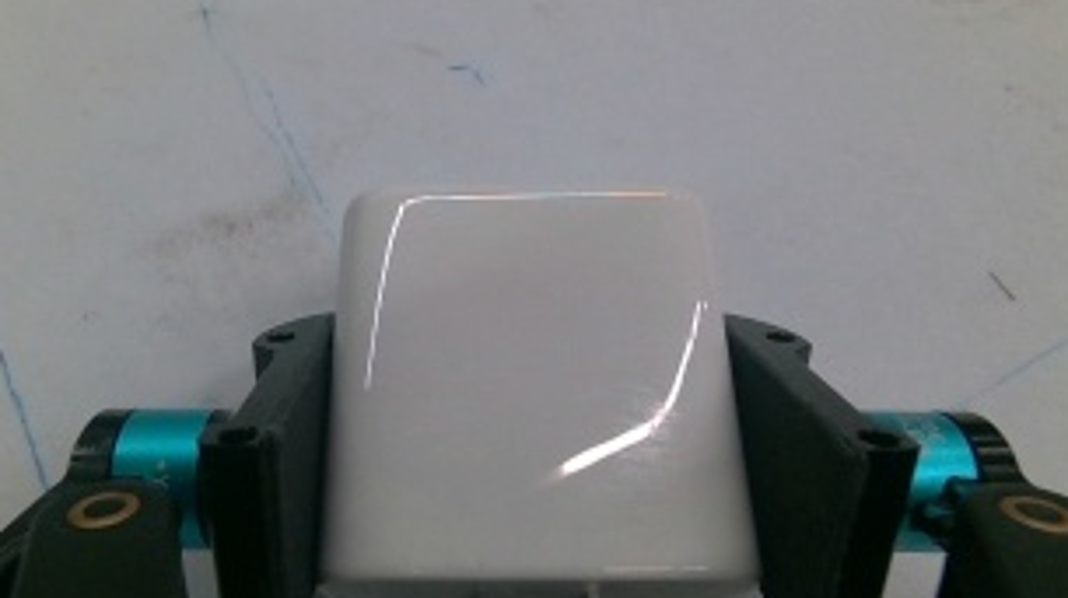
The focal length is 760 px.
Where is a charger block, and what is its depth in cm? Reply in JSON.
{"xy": [534, 463], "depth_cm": 7.5}
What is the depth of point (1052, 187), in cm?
12.9
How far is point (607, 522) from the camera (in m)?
0.073
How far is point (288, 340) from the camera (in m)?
0.086
